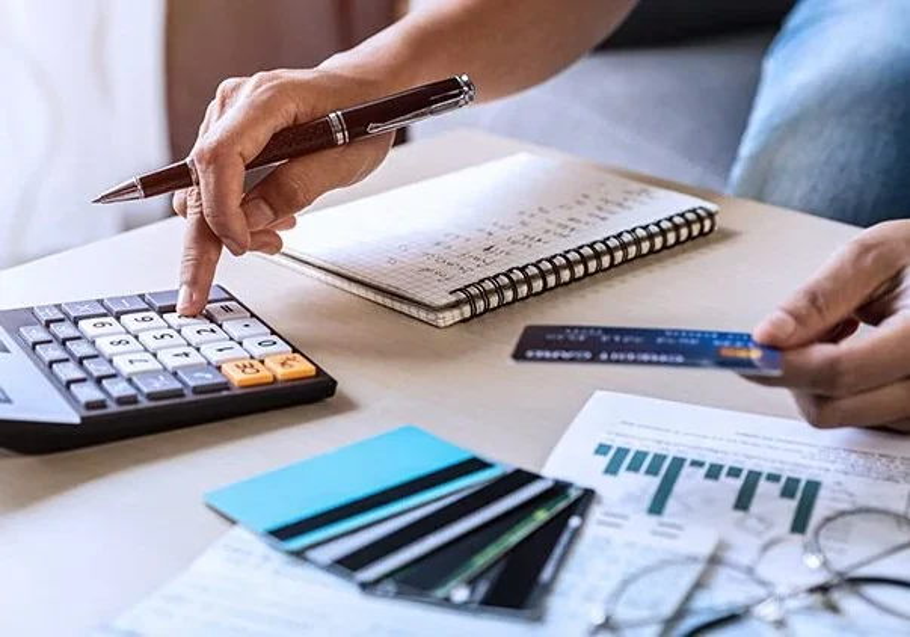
The distance from the spiral notebook located at [492, 234] to the pen located at [317, 136] is 7.9 cm.
The distance from the point at [740, 272] to the blue credit card located at [350, 486] is 22.3 cm.
The distance from the point at [52, 411] to the point at [332, 441] is 8.6 cm.
Along the camera's viewing axis, the pen located at [317, 136] is 75.2 cm out.
The point at [5, 430] appears at a camera distance of 63.0 cm.
Along the camera's viewing axis, the blue credit card located at [350, 486] is 61.4 cm out.
